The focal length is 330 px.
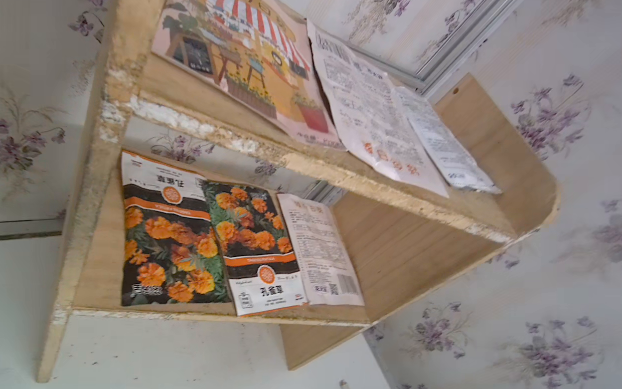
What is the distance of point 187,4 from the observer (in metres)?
0.208

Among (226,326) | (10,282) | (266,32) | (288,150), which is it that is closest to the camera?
(288,150)

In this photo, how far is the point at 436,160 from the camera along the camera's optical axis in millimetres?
340

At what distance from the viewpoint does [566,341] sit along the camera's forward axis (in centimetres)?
62.3

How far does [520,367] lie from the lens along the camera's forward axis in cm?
66.1

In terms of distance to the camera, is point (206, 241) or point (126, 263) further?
point (206, 241)

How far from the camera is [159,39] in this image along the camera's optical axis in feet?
0.551

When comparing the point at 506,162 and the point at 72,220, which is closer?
the point at 72,220

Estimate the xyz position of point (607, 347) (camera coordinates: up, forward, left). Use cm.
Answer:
(-24.4, 59.1, -49.5)

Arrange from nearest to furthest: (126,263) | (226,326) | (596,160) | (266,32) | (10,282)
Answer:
(266,32)
(126,263)
(10,282)
(226,326)
(596,160)

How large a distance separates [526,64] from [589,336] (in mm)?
460

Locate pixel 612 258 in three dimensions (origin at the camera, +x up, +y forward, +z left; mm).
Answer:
(-103, 595, -493)

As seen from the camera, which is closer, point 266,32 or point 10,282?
point 266,32

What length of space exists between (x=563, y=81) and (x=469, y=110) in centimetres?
30.3

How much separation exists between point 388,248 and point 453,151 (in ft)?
0.571

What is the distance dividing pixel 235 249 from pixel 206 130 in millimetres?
252

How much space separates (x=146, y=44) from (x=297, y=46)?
0.174 m

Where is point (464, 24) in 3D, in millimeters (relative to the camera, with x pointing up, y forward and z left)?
(298, 707, -286)

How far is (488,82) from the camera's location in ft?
2.314

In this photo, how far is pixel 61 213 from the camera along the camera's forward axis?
51.2 centimetres

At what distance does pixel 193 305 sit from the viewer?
320 millimetres

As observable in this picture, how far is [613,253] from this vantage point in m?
0.594

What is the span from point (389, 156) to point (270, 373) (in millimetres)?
458
